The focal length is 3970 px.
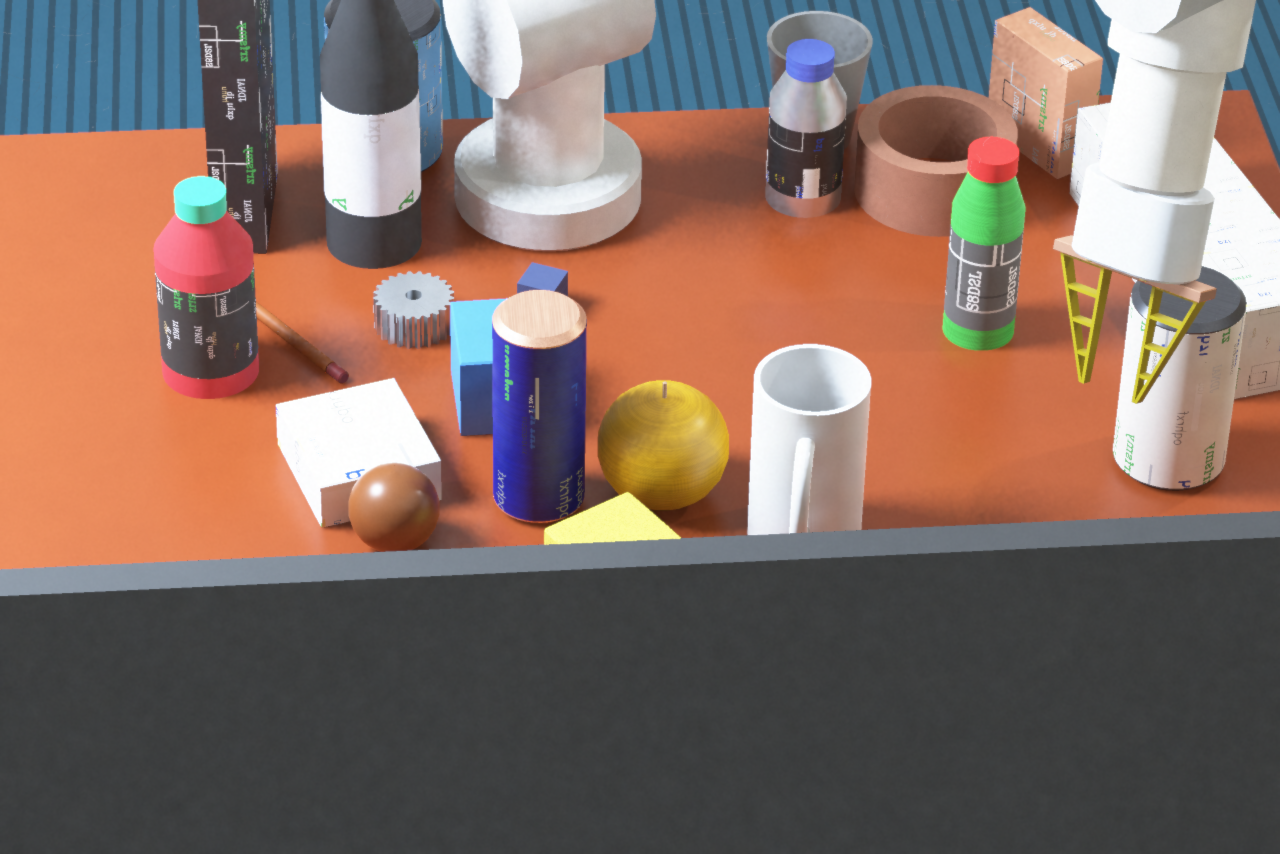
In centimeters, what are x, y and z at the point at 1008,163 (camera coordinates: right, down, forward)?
(21.8, -15.6, 235.6)

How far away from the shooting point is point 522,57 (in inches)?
94.67

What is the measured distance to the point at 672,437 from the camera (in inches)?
88.86

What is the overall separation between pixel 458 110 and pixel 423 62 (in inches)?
68.09

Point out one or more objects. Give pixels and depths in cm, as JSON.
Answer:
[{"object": "pen", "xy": [301, 344], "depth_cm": 241.0}, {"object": "gear", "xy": [413, 310], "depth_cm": 241.4}]

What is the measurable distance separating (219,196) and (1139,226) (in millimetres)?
579

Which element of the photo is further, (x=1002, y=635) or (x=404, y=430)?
(x=404, y=430)

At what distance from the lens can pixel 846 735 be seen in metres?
2.01

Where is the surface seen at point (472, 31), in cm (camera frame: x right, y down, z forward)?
(-10.3, -24.4, 244.7)

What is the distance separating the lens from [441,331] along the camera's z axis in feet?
7.96

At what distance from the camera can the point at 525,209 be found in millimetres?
2483

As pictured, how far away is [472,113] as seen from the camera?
4237mm

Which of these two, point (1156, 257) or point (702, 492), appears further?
point (702, 492)

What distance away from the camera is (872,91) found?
4.28 m

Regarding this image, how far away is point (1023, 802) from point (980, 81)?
7.656ft

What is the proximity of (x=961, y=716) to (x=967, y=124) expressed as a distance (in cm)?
66.2

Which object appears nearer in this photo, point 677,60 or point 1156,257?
point 1156,257

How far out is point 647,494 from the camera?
2.27 metres
